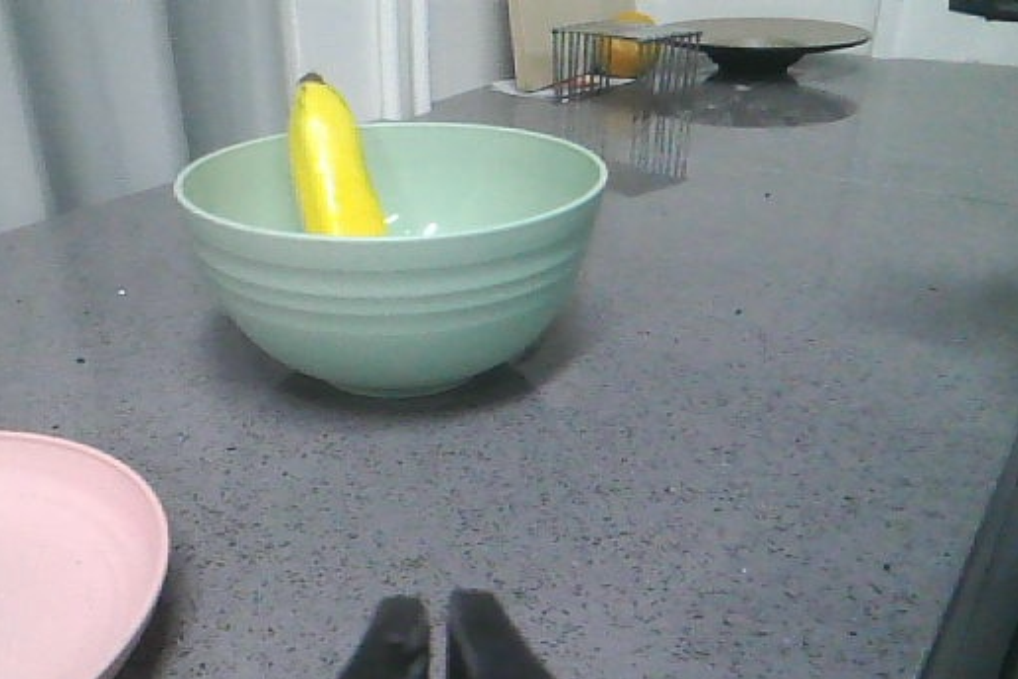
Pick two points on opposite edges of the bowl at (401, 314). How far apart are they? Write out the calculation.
True size ≈ 15.9 cm
Opposite edges: (200, 259), (581, 259)
Size in pixels = 581 - 200 = 381 px
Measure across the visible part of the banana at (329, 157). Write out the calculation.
True size ≈ 3.7 cm
Opposite edges: (293, 166), (362, 150)
Size in pixels = sqrt((362 - 293)^2 + (166 - 150)^2) = 71 px
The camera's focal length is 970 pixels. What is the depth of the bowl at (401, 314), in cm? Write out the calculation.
Distance from the camera = focal length * true size / size in pixels = 970 * 15.9 / 381 = 40.5 cm
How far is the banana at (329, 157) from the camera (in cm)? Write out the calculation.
Distance from the camera = focal length * true size / size in pixels = 970 * 3.7 / 71 = 50.5 cm
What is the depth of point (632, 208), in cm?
73.0
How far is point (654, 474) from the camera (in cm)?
40.5
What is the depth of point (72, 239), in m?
0.688
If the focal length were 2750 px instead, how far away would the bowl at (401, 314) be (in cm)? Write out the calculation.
Distance from the camera = focal length * true size / size in pixels = 2750 * 15.9 / 381 = 114.8 cm
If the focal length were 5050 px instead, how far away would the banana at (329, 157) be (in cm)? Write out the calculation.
Distance from the camera = focal length * true size / size in pixels = 5050 * 3.7 / 71 = 263.2 cm
